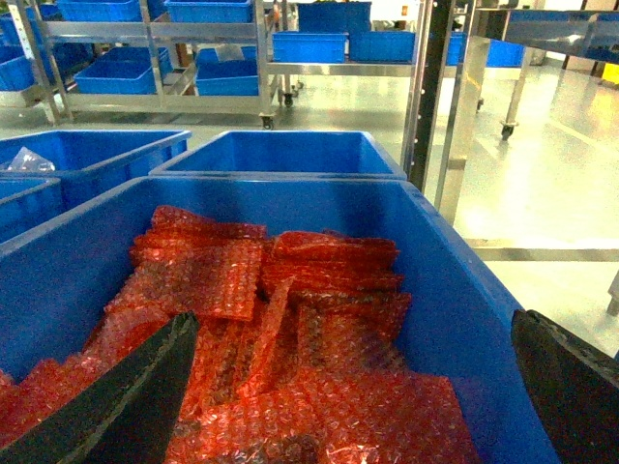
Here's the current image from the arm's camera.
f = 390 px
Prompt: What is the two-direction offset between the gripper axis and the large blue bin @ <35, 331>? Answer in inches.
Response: 8.9 in to the left / 5.4 in down

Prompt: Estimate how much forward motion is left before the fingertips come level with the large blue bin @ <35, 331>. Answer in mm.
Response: 140 mm

